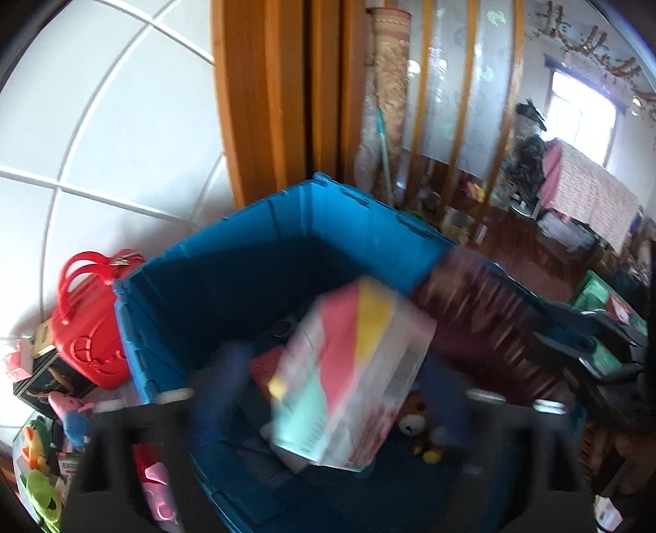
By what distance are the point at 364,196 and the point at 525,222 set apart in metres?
3.438

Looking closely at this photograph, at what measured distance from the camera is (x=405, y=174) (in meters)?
1.253

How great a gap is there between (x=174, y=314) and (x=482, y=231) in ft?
4.635

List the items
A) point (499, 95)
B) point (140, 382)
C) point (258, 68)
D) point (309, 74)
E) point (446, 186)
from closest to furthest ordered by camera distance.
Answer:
point (140, 382) → point (258, 68) → point (309, 74) → point (499, 95) → point (446, 186)

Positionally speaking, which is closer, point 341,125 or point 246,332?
point 246,332

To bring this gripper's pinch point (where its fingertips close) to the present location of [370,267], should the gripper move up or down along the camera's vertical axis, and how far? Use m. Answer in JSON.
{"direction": "up", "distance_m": 0.055}

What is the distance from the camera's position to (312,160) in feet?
2.436

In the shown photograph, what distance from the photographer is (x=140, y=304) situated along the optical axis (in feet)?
0.933

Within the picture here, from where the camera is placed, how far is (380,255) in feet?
1.389

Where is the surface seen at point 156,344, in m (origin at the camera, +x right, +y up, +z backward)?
(-0.216, -0.083, -0.258)

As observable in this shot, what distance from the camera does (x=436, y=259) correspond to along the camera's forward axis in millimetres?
343

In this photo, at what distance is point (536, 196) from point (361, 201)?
3549 mm

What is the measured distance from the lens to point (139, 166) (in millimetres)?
439

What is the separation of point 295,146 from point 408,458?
2.575 feet

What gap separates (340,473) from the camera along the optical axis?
0.354m

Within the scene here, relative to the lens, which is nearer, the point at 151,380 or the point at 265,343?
the point at 151,380

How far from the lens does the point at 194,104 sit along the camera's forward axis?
0.460 m

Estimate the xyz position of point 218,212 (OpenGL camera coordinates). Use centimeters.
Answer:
(-33.6, 20.5, -70.6)

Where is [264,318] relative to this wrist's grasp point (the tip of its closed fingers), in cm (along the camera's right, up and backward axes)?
(-13.9, -5.1, -40.8)

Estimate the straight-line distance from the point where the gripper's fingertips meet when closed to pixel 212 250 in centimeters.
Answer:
31.4

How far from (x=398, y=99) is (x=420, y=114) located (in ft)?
0.795

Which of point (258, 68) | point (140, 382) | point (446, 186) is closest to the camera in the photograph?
point (140, 382)

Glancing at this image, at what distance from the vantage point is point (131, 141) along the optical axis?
386 mm

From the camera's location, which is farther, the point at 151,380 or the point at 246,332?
the point at 246,332

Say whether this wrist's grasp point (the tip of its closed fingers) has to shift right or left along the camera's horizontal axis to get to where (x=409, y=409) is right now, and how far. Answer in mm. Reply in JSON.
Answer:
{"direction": "right", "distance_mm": 132}

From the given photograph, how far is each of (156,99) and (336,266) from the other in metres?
0.597

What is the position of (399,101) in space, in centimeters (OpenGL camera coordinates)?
(29.1, 72.9, -81.8)
